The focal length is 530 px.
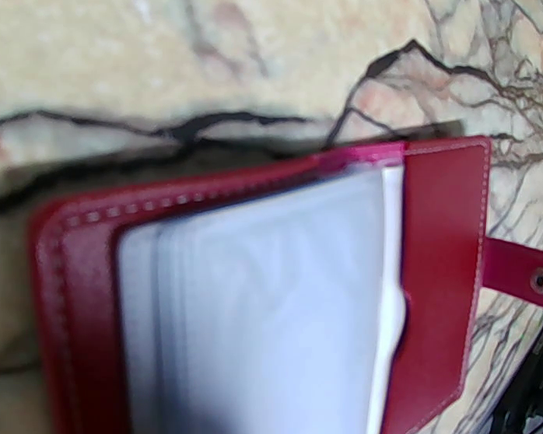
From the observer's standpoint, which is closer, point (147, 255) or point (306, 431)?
point (147, 255)

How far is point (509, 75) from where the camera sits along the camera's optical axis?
0.702 feet

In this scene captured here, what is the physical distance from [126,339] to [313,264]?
0.041 meters

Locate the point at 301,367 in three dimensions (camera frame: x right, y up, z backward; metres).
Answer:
(0.007, -0.031, -0.106)

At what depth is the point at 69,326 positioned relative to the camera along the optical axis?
0.070 meters

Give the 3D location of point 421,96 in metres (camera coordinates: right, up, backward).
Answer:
(0.045, 0.036, -0.147)

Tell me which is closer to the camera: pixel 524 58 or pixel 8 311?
pixel 8 311

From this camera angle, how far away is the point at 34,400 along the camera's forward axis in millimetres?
72

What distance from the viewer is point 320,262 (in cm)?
10.4

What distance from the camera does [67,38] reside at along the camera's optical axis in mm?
68

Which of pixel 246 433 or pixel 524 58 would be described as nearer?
pixel 246 433

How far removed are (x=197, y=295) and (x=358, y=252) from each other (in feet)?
0.148

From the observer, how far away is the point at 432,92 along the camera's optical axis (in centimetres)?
15.3

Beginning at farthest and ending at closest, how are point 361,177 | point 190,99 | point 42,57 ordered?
point 361,177
point 190,99
point 42,57

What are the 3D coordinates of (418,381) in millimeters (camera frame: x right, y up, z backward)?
(51, -56, -167)

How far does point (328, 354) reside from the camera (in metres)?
0.113

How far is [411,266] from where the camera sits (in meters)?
0.147

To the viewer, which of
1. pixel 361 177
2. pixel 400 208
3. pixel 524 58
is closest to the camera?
pixel 361 177

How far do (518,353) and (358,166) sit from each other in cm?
27.9

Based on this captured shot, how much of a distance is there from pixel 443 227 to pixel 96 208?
4.64 inches

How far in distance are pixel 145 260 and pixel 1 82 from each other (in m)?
0.033

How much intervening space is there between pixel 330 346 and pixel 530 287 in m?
0.108

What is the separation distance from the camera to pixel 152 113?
0.265 feet
